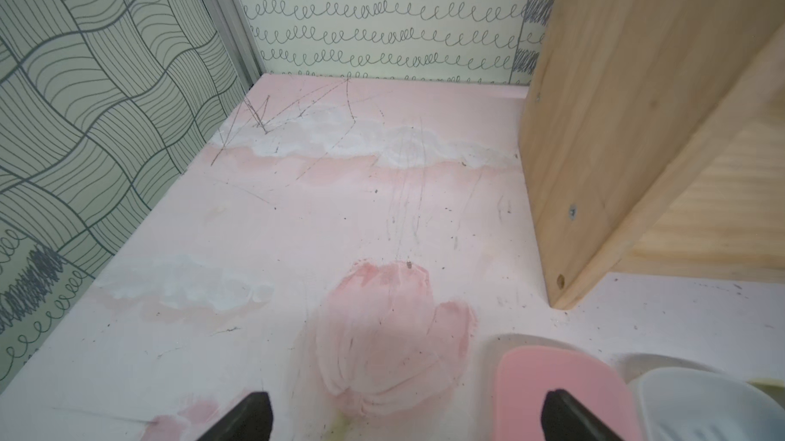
Estimate the left/right move needed to align the gripper with the pink case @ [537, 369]. Round it.
Close to 8 cm right.

Estimate how much forward motion is left before the fingertips draw level with the pink case. Round it.
Around 7 cm forward.

